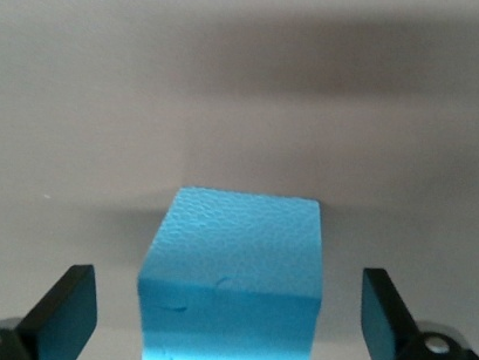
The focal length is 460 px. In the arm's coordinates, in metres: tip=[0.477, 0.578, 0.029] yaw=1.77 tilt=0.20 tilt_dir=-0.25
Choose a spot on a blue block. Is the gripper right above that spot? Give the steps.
Blue block: at (230, 282)
Going straight down, the gripper lands at: (233, 278)
Offset right in the picture ≈ 0.002 m
Offset up in the picture ≈ 0.011 m
Picture right, in the arm's axes = (cos(yaw), sin(yaw)) = (cos(1.77), sin(1.77)) = (-0.198, 0.980)
Picture up, in the arm's axes = (-sin(yaw), cos(yaw)) = (-0.980, -0.198)
Move = offset right × picture right + offset up × picture up = 0.002 × (-0.198, 0.980) + 0.011 × (-0.980, -0.198) = (-0.011, 0.000) m
New position = tip + move = (0.477, 0.578) + (-0.011, 0.000) = (0.466, 0.578) m
Distance to move = √((-0.011)² + 0.000²) = 0.011 m
Lined up (within 0.02 m)? 0.011 < 0.02, so yes
